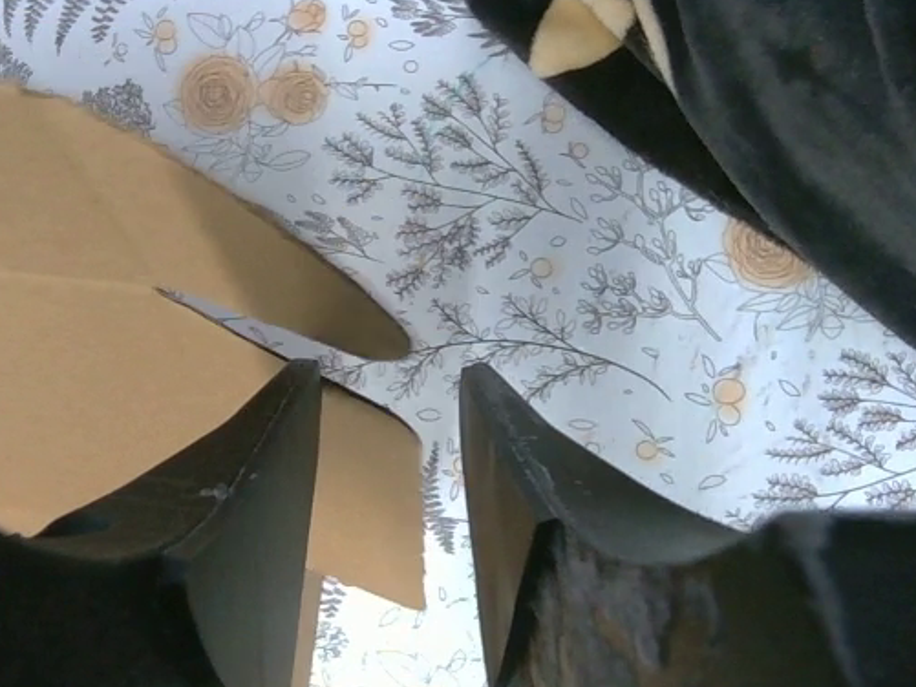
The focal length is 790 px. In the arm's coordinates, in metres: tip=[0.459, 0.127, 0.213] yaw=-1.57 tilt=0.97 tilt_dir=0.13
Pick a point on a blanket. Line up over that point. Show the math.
Blanket: at (840, 11)
Where the gripper would land: (477, 357)
Error right in the picture ≈ 0.120 m
Error up in the picture ≈ 0.107 m
Picture right, in the arm's axes = (cos(yaw), sin(yaw)) = (cos(-1.57), sin(-1.57)) = (0.001, -1.000)
Picture up, in the arm's axes = (-sin(yaw), cos(yaw)) = (1.000, 0.001)
Move = error right × picture right + error up × picture up = 0.120 × (0.001, -1.000) + 0.107 × (1.000, 0.001) = (0.107, -0.120) m
New position = tip + move = (0.459, 0.127) + (0.107, -0.120) = (0.566, 0.007) m
Distance to move = √(0.107² + (-0.120)²) = 0.161 m
Lined up before moving (within 0.02 m)? 0.161 ≥ 0.02, so no
